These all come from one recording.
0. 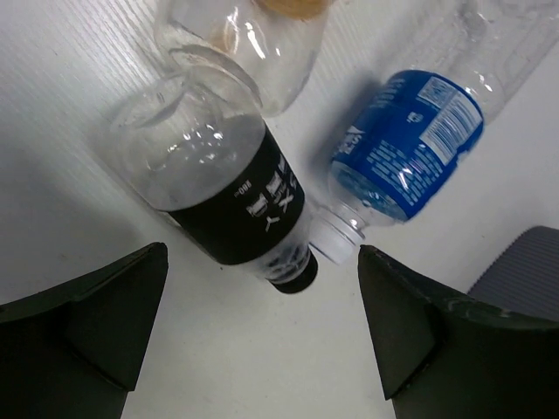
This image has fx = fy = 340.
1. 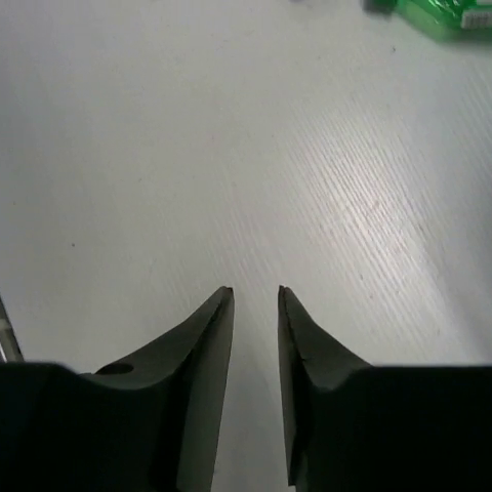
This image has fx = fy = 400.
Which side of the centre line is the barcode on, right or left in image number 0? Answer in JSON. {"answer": "right"}
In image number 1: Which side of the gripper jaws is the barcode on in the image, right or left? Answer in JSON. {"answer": "right"}
